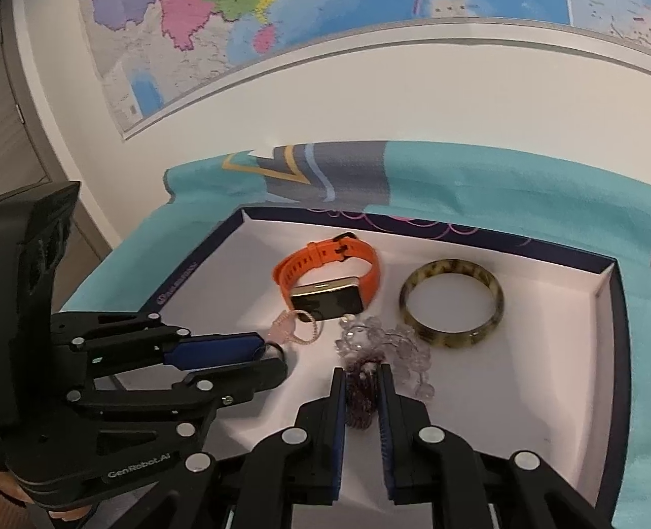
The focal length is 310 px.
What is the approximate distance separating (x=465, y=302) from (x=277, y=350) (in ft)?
0.374

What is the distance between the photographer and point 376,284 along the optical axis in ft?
0.609

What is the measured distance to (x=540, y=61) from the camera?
0.150 meters

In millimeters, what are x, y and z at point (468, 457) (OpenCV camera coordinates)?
(35, 48, 61)

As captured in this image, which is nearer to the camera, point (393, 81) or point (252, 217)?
point (393, 81)

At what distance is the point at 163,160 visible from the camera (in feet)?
1.742

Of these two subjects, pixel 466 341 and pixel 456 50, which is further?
pixel 456 50

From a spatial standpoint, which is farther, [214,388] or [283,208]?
[283,208]

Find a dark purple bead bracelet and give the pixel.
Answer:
(362, 396)

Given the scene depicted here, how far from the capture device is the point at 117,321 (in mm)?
156

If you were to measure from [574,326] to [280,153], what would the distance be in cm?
32.5

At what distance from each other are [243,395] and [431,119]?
250 millimetres

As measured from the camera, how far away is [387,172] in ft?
0.894

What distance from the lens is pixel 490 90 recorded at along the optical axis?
0.190 meters

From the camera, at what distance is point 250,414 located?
154mm

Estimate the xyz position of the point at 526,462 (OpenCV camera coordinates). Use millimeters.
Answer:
(49, 48, 54)

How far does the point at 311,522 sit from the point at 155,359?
116 mm

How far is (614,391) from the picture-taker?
0.083m
